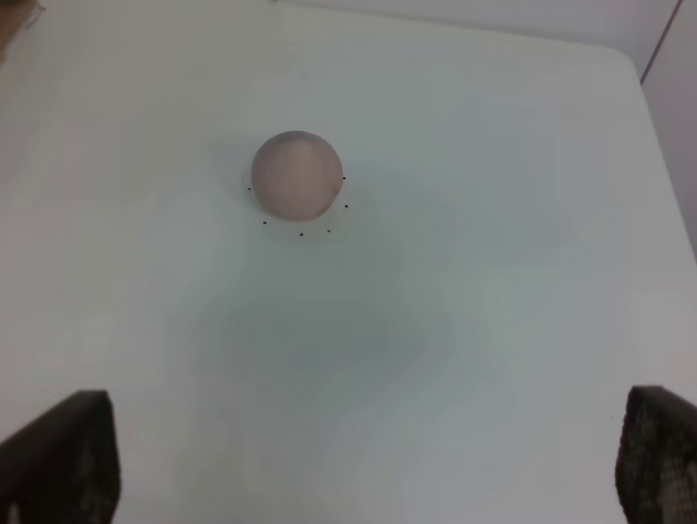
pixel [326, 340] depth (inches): 18
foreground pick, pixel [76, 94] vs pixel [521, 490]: pixel [521, 490]
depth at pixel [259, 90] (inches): 24
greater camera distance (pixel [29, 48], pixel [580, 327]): pixel [29, 48]
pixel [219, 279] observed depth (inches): 19
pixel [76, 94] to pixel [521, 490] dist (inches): 19
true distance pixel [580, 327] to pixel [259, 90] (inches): 14
